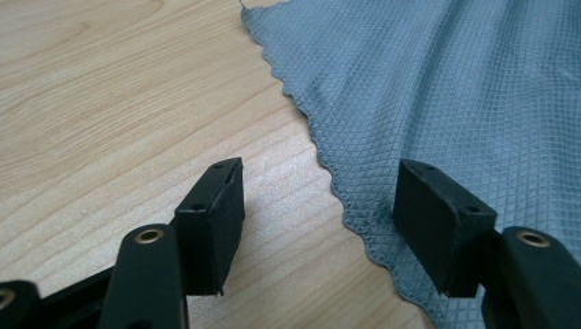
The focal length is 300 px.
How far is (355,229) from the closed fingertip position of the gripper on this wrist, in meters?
0.022

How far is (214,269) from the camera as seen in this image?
0.068 metres

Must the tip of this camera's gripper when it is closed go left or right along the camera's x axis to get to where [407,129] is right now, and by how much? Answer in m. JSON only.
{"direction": "right", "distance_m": 0.041}

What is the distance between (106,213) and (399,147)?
0.116 meters

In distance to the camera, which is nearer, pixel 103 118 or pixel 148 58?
pixel 103 118

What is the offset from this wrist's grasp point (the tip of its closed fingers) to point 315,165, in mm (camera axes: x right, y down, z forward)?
(0, -7, 6)

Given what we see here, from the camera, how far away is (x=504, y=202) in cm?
11.1

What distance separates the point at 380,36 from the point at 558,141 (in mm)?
95

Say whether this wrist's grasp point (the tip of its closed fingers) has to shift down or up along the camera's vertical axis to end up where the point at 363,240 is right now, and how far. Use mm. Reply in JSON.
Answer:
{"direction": "down", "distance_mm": 19}

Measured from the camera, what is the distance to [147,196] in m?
0.112

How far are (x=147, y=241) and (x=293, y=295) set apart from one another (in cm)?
5.1

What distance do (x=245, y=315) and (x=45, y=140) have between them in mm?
111

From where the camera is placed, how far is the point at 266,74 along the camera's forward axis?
0.146 m

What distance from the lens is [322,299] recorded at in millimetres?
94

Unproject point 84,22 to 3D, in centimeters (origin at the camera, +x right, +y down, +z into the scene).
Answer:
(-11.6, -8.0, 16.6)

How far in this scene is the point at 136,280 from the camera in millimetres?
53

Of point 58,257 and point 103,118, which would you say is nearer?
point 58,257

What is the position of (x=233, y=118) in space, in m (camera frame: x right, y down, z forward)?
(-0.025, -0.020, 0.131)

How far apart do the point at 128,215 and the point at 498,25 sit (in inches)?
8.17

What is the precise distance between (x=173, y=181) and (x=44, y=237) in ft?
0.153

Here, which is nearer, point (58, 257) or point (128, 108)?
point (58, 257)

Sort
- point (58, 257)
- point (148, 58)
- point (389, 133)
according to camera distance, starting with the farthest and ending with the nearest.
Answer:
point (148, 58) > point (389, 133) > point (58, 257)

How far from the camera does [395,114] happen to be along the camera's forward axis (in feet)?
0.435

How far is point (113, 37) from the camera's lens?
16.0 cm

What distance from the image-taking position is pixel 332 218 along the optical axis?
4.25 inches

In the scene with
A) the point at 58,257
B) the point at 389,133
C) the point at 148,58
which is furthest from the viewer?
the point at 148,58

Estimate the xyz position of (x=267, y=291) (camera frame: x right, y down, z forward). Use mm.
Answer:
(-7, 40, 95)
